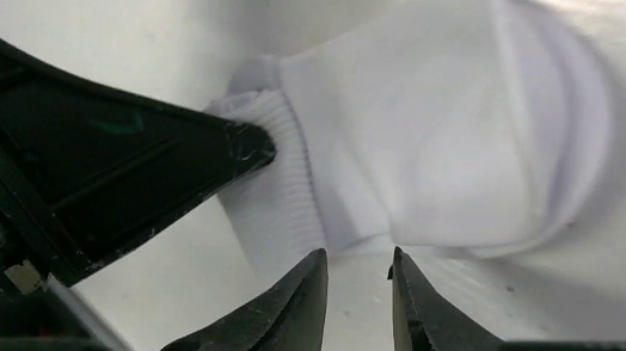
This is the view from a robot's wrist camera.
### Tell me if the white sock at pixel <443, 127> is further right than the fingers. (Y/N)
Y

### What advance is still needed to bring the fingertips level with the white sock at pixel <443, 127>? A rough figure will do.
It's 4 centimetres.

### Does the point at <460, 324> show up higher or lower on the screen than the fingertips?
The point at <460, 324> is lower in the picture.

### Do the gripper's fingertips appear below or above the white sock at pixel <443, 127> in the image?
The gripper's fingertips appear below the white sock at pixel <443, 127> in the image.

